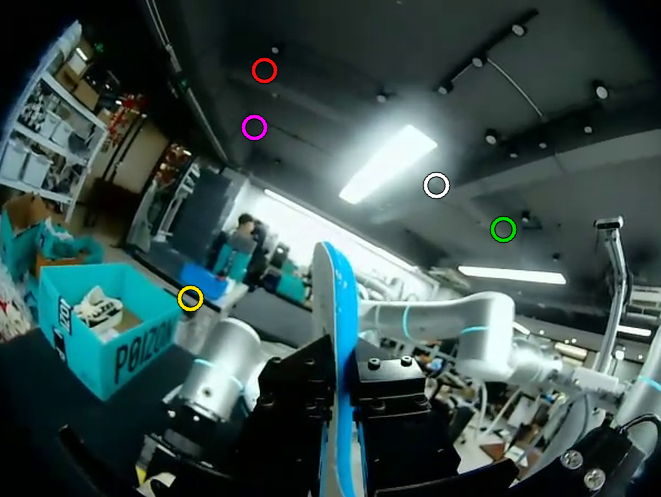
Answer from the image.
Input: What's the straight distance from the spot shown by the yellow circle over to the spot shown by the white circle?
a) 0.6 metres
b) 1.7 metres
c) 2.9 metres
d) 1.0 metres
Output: c
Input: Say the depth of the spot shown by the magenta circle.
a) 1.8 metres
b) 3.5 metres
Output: b
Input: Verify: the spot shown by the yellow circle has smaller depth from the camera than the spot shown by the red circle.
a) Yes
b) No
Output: a
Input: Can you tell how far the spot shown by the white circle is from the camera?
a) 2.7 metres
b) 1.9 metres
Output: a
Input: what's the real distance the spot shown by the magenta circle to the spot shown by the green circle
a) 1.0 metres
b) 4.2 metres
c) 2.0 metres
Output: b
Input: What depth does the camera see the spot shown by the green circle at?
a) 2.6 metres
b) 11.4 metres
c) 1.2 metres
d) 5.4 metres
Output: a
